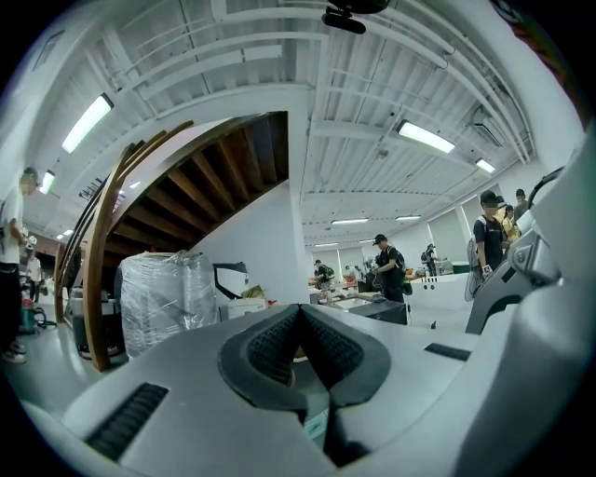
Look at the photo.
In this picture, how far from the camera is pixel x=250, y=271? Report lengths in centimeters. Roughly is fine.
Roughly 237 centimeters.
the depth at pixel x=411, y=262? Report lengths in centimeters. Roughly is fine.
Roughly 560 centimeters.
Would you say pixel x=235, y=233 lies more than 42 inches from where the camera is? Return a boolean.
True
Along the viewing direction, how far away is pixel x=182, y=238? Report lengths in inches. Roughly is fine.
Roughly 82 inches.
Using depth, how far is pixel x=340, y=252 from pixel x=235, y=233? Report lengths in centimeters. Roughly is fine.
Roughly 441 centimeters.
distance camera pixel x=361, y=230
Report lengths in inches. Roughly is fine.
Roughly 227 inches.
